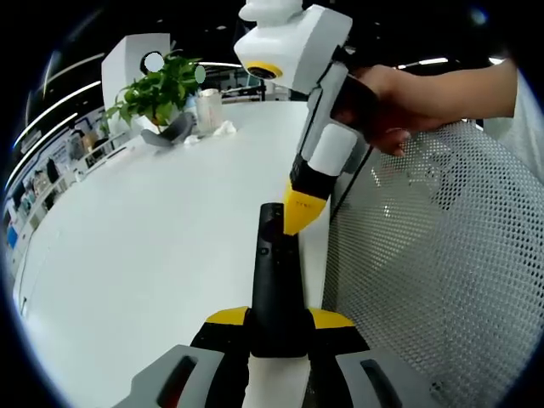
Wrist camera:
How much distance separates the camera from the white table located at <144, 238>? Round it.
0.17 metres.

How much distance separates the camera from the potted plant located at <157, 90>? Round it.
0.33 metres.

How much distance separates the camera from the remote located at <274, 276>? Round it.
0.13 metres.

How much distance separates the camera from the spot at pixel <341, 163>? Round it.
0.10 metres.

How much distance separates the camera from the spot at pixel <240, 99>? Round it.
2.01 metres.

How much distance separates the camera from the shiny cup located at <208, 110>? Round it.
0.42 metres.

